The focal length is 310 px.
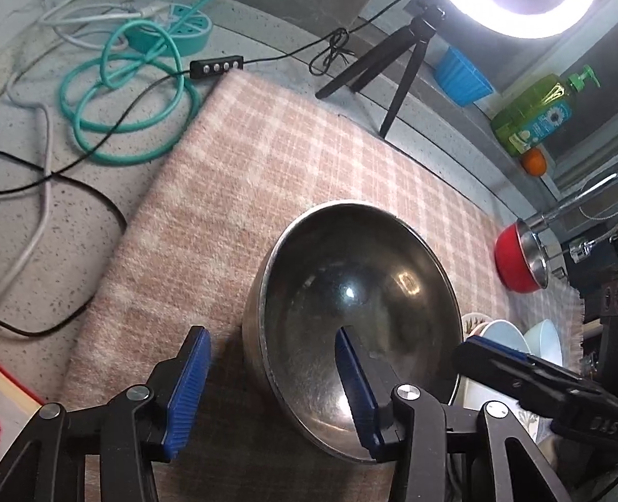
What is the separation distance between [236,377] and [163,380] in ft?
0.347

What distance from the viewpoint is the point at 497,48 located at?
446mm

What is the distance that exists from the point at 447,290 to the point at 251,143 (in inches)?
7.61

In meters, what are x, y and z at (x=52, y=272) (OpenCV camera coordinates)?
(-0.174, 0.015, 0.160)

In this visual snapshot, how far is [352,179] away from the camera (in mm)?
298

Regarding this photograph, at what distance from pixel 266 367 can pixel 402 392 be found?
5.7cm

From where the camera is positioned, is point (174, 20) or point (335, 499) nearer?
point (335, 499)

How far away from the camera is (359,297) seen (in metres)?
0.194

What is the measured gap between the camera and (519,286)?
1.206 feet

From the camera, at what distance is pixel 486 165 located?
1.783ft

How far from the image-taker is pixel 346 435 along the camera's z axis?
0.478 ft

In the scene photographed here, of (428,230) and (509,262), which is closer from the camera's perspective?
(428,230)

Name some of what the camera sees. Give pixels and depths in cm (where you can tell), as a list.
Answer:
- plaid cloth (279, 159): 26.1 cm
- small white bowl (545, 342)
- large steel bowl (360, 310): 19.2 cm
- ring light tripod (422, 29)
- red bowl (517, 261): 35.4 cm
- faucet (577, 203)

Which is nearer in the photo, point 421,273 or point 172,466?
point 172,466

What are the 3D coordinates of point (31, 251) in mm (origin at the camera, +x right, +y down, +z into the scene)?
(-187, 0, 149)

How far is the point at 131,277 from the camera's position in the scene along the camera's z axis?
16.3cm

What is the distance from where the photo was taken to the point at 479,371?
133mm

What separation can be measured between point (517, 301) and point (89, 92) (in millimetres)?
606
